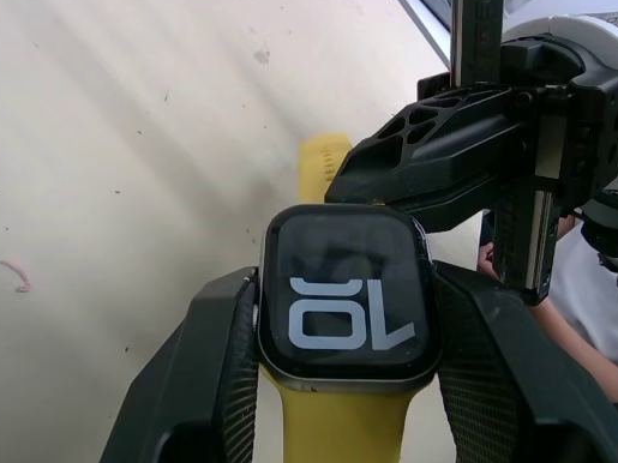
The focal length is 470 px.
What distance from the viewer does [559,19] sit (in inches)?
6.05

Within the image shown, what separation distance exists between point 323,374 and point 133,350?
8.0cm

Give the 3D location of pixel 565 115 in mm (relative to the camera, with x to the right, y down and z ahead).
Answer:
(72, -33, 132)

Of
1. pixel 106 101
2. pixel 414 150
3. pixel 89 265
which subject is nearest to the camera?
pixel 414 150

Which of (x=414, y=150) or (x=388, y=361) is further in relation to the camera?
(x=414, y=150)

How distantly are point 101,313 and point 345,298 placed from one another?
0.08 metres

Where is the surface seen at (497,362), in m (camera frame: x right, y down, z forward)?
(0.026, 0.018, 0.064)

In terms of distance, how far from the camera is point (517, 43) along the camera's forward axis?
0.15 m

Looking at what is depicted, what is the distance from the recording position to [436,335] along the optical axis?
85 mm

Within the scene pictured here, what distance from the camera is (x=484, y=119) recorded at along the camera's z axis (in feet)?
0.41

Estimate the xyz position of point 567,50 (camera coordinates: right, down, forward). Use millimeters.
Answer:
(79, -56, 144)

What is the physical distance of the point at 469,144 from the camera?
0.386 ft

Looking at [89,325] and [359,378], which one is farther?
[89,325]

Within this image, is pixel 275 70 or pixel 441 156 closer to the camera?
pixel 441 156

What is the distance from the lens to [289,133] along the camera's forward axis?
25.8 centimetres

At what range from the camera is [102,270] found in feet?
0.47

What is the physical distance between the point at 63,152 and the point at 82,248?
3.5cm

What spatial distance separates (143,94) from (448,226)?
135mm

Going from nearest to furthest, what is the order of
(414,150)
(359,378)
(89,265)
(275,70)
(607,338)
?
(359,378)
(414,150)
(89,265)
(275,70)
(607,338)

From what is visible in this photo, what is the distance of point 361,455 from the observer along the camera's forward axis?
0.284 feet

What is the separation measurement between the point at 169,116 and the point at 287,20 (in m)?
0.17

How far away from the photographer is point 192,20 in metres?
0.24

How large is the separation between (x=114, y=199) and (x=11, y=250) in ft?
0.12
